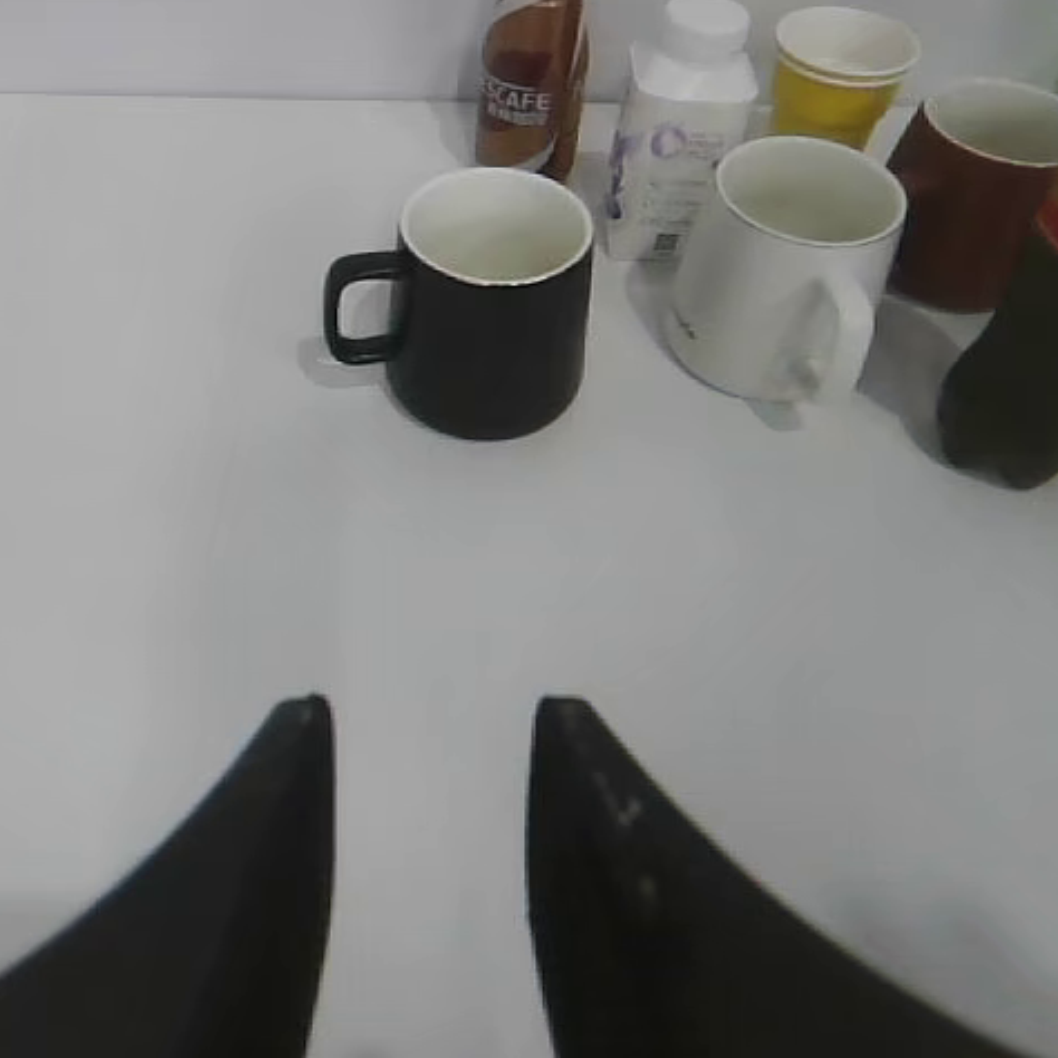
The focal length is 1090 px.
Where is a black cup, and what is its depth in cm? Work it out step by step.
Pixel: (472, 364)
Endpoints: (450, 433), (464, 170)
Span in the image = sqrt((464 - 450)^2 + (433 - 170)^2) = 263 px
Real span ≈ 11.4 cm
Distance = focal length * real span / span in the image = 1090 * 11.4 / 263 = 47.2 cm
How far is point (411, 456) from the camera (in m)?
0.475
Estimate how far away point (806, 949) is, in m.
0.073
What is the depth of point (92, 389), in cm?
49.8
